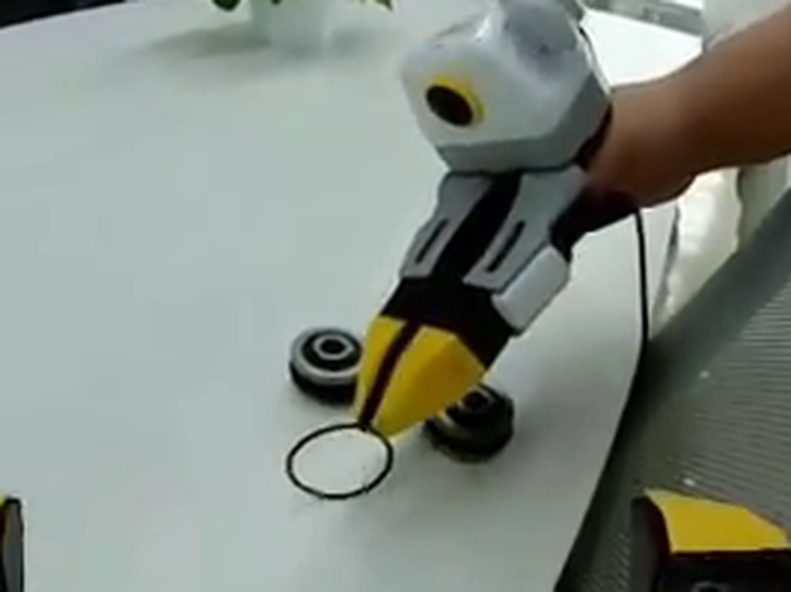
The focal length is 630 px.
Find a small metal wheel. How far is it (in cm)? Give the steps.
Position in the image: (322, 364)
Edge pixels: (325, 328), (325, 403)
Apparent size = 403 − 328 = 75 px
Real size ≈ 3.9 cm
Distance = focal length × real size / apparent size = 630 × 3.9 / 75 = 32.8 cm
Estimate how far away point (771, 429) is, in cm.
22.4
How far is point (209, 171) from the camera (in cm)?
54.3
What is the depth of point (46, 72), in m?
0.803
